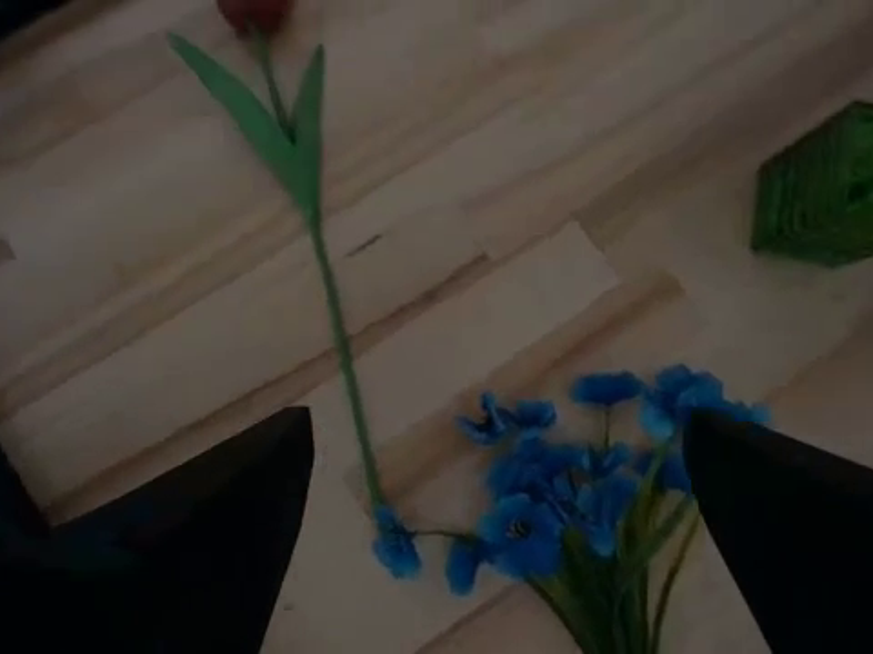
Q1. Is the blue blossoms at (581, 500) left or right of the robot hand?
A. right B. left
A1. A. right

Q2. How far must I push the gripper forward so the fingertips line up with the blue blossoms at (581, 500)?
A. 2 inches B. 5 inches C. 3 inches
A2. B. 5 inches

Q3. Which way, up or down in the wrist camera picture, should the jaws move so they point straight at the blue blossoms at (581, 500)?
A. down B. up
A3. A. down

